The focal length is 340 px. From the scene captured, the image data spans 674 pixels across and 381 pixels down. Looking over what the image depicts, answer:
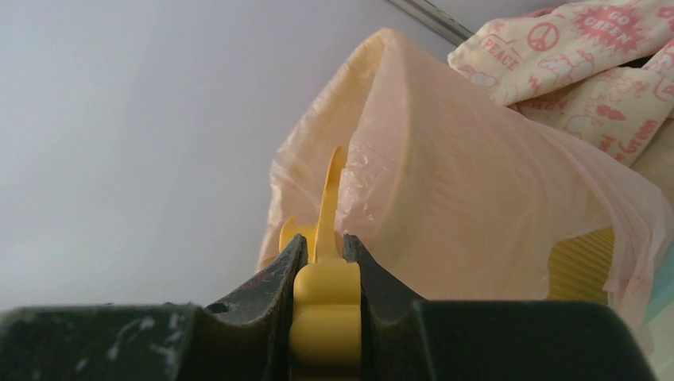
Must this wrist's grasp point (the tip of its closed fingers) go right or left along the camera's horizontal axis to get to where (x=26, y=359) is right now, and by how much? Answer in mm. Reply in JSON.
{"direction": "left", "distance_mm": 25}

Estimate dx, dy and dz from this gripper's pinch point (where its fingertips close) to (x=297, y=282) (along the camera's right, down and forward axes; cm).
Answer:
(-0.6, 0.3, -6.1)

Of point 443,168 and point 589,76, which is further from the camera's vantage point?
point 589,76

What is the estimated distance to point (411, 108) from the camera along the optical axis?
18.8 cm

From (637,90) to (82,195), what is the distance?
2.867ft

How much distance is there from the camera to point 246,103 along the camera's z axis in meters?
0.678

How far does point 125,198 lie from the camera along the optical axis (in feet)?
2.272

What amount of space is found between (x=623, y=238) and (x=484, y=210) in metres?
0.073

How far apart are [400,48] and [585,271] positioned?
0.171 metres

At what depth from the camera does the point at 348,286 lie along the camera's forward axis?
0.087m

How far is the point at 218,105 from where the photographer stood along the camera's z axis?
2.196ft

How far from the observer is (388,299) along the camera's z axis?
0.079 metres

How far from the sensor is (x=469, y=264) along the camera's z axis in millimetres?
181

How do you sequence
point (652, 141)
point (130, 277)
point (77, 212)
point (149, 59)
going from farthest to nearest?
1. point (130, 277)
2. point (77, 212)
3. point (149, 59)
4. point (652, 141)

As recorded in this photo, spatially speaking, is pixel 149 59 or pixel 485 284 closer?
pixel 485 284

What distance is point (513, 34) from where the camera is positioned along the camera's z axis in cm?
37.1

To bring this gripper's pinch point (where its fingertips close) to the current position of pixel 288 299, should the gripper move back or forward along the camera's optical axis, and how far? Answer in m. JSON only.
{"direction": "back", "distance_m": 0.066}

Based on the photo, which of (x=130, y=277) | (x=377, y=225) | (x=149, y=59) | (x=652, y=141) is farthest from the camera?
(x=130, y=277)

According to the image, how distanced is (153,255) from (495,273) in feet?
2.441

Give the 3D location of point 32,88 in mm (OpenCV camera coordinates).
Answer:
(-543, -186, 605)

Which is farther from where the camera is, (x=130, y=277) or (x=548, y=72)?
(x=130, y=277)

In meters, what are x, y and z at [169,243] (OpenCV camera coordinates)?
(-0.362, 0.109, 0.739)

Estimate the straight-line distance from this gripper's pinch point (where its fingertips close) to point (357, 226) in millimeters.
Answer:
21

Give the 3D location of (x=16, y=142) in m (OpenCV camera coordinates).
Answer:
(-0.592, -0.093, 0.627)

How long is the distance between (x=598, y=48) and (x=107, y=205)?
82.4 cm

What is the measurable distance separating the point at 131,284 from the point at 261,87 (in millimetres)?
518

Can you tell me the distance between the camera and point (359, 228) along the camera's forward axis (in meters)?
0.164
